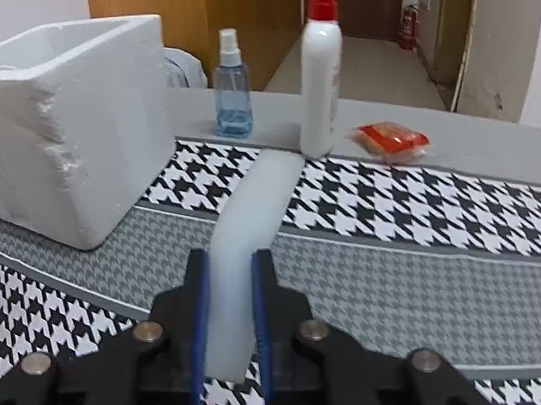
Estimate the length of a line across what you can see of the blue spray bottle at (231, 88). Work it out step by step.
Physical size ≈ 13.2 cm
Edges: (227, 28), (235, 138)
Size in pixels = √((235 − 227)² + (138 − 28)²) = 110 px
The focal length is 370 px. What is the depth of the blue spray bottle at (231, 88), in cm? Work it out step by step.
Distance from the camera = focal length × physical size ÷ size in pixels = 370 × 13.2 ÷ 110 = 44.4 cm
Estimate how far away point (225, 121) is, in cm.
44.0
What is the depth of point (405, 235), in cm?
29.0
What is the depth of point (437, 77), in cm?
245.7
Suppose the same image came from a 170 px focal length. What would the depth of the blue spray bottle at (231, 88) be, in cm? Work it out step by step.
Distance from the camera = focal length × physical size ÷ size in pixels = 170 × 13.2 ÷ 110 = 20.4 cm
